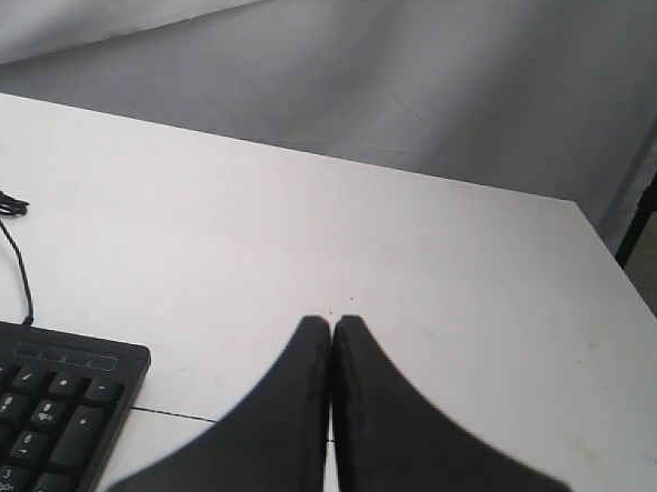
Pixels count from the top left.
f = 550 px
Range to pixel (412, 64)? Answer: 90.1 cm
What's the depth of pixel (402, 365) in this frame? Answer: 39.7 cm
How far from pixel (569, 283) is pixel (402, 365)? Answer: 23.3 cm
Would pixel (341, 302) be more than 20 cm from the camera in this shot? Yes or no? Answer: Yes
I want to know how far pixel (291, 279) is from the camera. Answer: 45.8 cm
Measure how much further back pixel (169, 167) is relative to pixel (120, 275). Answer: 16.2 cm
What distance separates pixel (569, 283) from the camera? Answer: 53.7 cm
In the actual world, pixel (169, 167) is how far from pixel (291, 279)? Answer: 21.6 cm
